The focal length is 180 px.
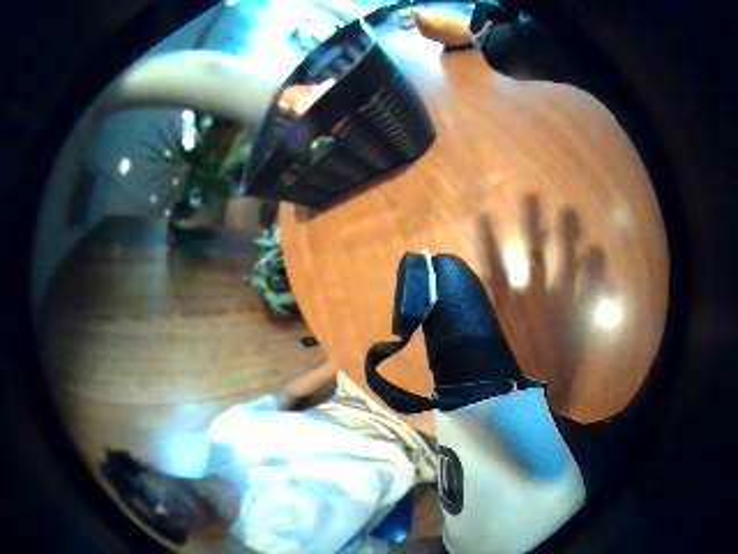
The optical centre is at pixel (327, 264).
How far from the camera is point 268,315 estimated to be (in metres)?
1.084

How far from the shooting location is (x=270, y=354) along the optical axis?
777 millimetres

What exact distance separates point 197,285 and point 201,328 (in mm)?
532

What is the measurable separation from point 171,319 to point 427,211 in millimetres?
1170

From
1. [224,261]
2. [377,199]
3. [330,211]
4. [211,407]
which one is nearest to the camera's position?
[377,199]

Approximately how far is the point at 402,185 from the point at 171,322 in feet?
3.732

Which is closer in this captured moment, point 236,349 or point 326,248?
point 326,248

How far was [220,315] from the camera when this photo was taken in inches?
36.84

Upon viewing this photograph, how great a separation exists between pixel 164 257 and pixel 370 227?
6.781 ft

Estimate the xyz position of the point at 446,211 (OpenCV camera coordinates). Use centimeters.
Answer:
(12.2, -5.6, 15.9)

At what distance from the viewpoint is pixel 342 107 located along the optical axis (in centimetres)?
12.0

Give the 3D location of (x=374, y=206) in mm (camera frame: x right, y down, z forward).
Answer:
(64, -79, 231)

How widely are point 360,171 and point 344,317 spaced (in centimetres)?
20.2

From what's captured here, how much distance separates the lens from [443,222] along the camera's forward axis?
16.0 cm

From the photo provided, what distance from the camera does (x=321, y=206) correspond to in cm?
32.2

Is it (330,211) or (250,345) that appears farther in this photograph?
(250,345)

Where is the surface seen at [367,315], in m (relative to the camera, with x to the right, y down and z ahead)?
(0.052, 0.064, 0.223)

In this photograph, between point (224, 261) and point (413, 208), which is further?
point (224, 261)

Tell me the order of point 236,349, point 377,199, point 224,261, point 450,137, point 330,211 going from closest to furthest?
point 450,137, point 377,199, point 330,211, point 236,349, point 224,261

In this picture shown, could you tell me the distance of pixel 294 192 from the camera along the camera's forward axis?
10.24 inches

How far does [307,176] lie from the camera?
0.220 m

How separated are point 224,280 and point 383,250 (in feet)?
4.841

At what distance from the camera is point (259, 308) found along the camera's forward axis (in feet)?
3.722
